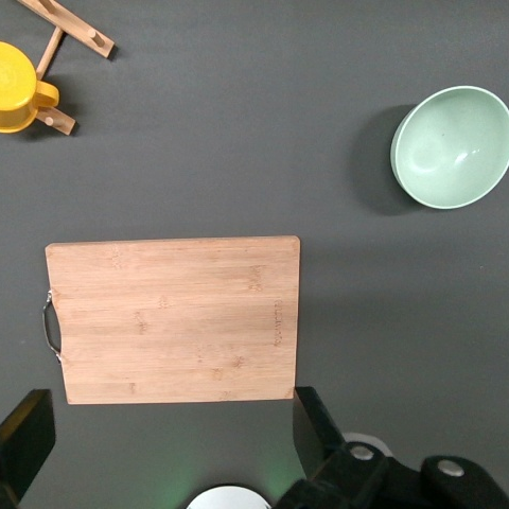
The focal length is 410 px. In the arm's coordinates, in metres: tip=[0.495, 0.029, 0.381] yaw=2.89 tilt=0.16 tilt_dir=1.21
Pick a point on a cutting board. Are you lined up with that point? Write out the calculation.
Cutting board: pixel (172, 318)
Spot straight below the gripper: (197, 234)
Error right in the image ≈ -0.037 m
Error up in the image ≈ -0.115 m
Image right, in the arm's axes = (cos(yaw), sin(yaw)) = (cos(2.89), sin(2.89)) = (-0.969, 0.249)
Image up, in the arm's axes = (-sin(yaw), cos(yaw)) = (-0.249, -0.969)
Move = error right · image right + error up · image up = -0.037 · (-0.969, 0.249) + (-0.115) · (-0.249, -0.969) = (0.064, 0.102) m
Target = tip + move = (0.495, 0.029) + (0.064, 0.102) = (0.559, 0.131) m
Length of the move = √(0.064² + 0.102²) = 0.120 m
Lined up (within 0.02 m)? 0.120 ≥ 0.02, so no
